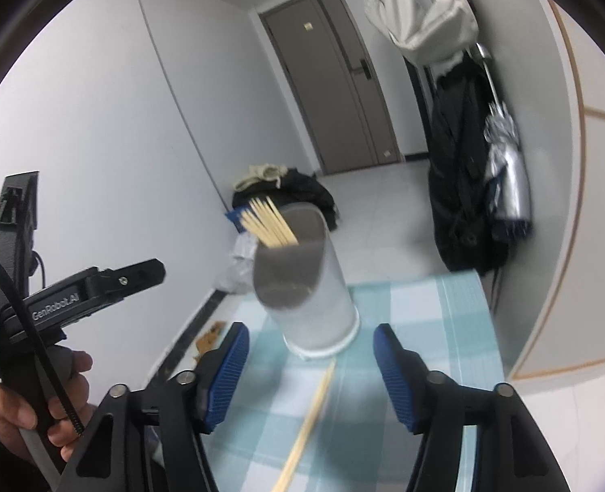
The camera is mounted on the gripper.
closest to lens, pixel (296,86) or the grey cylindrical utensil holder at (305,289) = grey cylindrical utensil holder at (305,289)
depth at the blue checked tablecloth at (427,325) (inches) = 11
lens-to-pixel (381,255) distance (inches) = 45
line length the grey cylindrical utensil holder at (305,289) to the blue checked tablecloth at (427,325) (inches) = 7
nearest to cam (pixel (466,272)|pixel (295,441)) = pixel (295,441)
